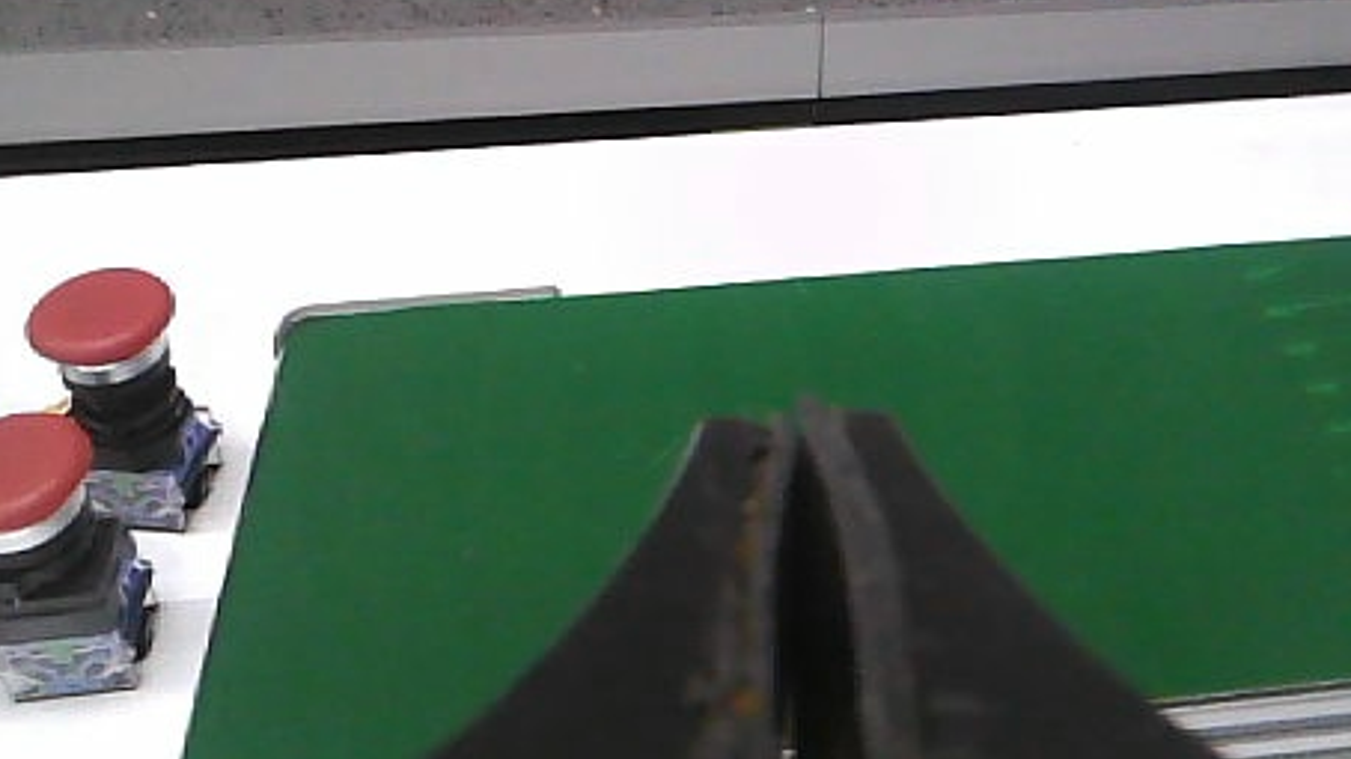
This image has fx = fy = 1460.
The span of the red button seen at (99, 316) from edge to edge is four centimetres.
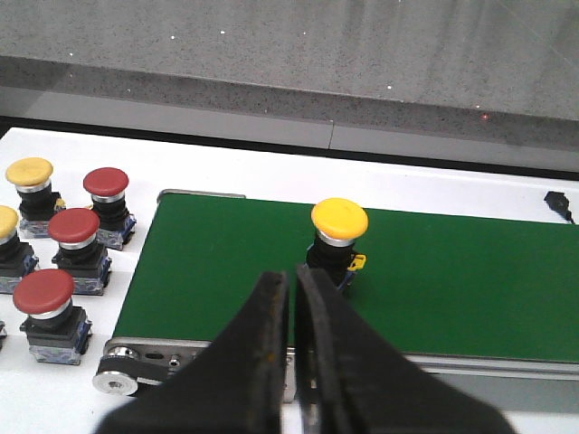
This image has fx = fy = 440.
The span of the yellow button seen at (338, 217) from edge to edge is four centimetres.
